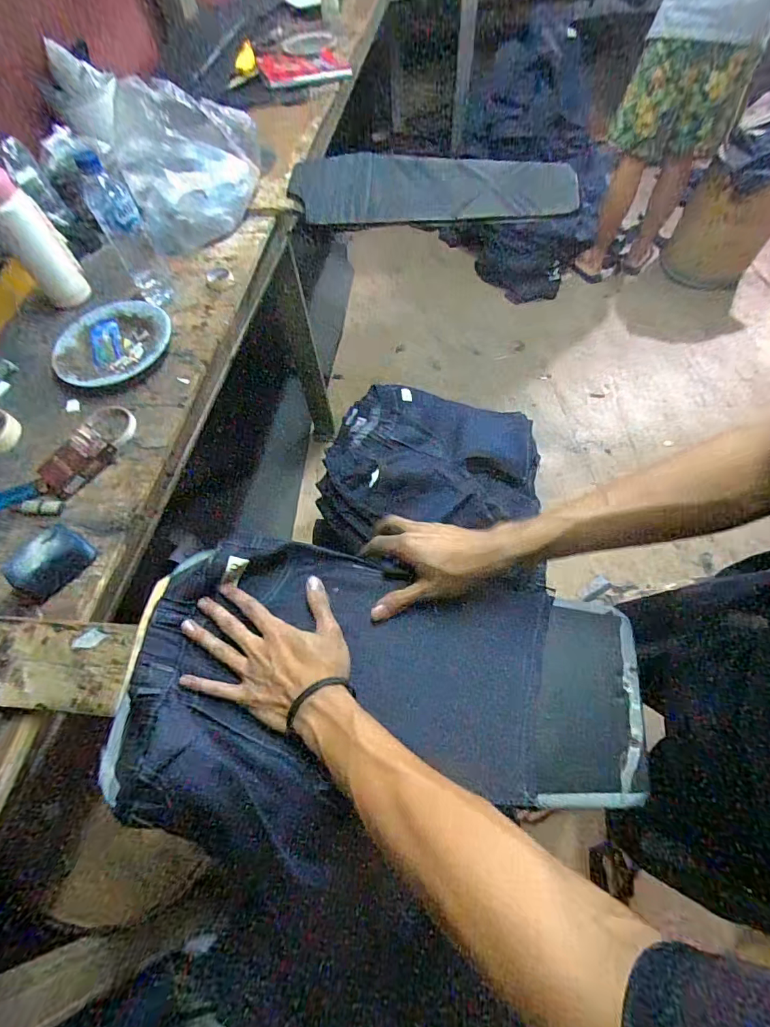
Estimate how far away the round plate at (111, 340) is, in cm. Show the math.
Opposite edges: (52, 371), (171, 318)
True span ≈ 22.7 cm
Span in the image = √((171 − 52)² + (371 − 318)²) = 130 px
Focal length ≈ 440 px
Depth = focal length × true span / span in the image = 440 × 22.7 / 130 = 76.8 cm
